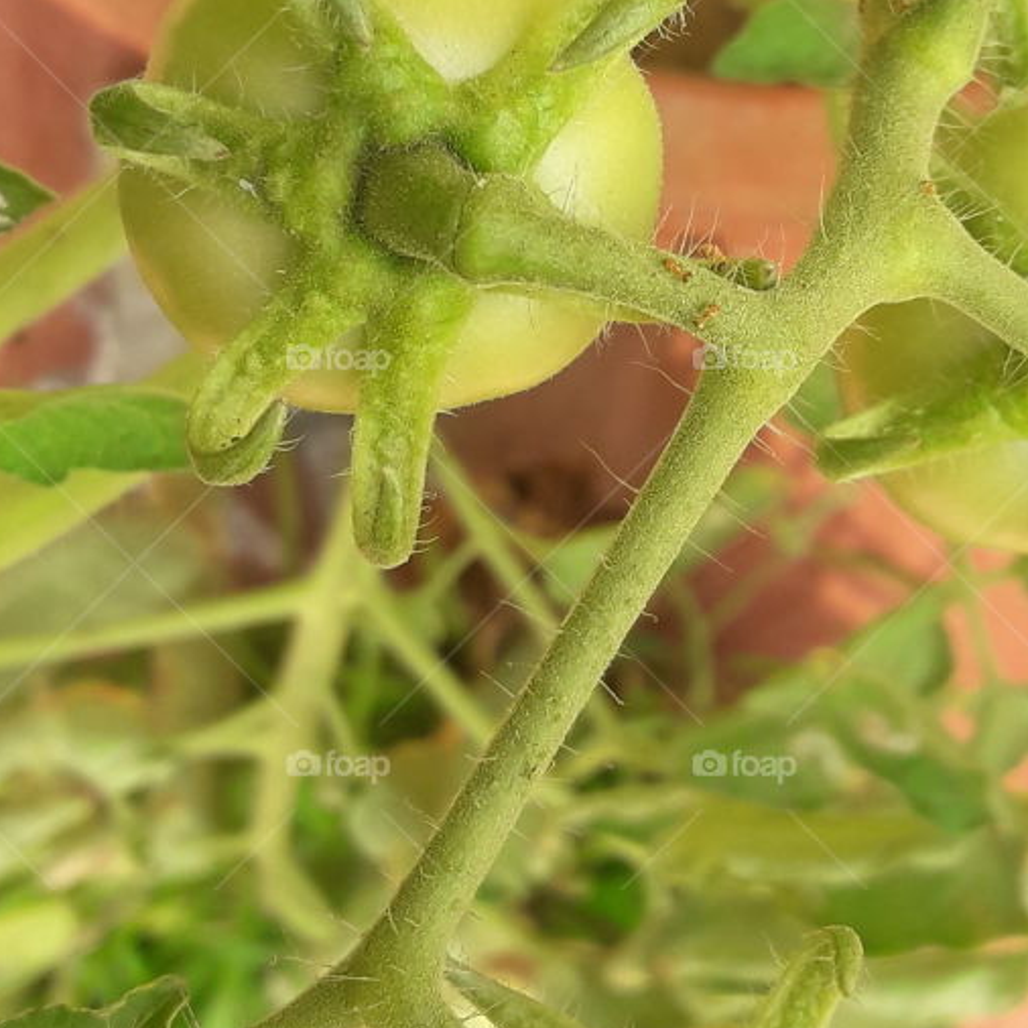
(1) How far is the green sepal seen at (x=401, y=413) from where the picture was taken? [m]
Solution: Its depth is about 0.191 m.
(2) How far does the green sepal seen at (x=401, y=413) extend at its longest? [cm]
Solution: Approximately 1.8 cm.
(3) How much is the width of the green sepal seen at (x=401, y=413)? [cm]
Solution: Around 0.5 cm, I'd say.
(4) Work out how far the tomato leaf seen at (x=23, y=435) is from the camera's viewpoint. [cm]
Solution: About 24.6 cm.
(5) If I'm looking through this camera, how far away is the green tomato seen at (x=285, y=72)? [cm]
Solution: 19.9 cm or so.
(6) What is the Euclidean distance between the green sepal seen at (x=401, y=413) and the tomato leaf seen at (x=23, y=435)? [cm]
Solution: My estimate is 6.5 cm.
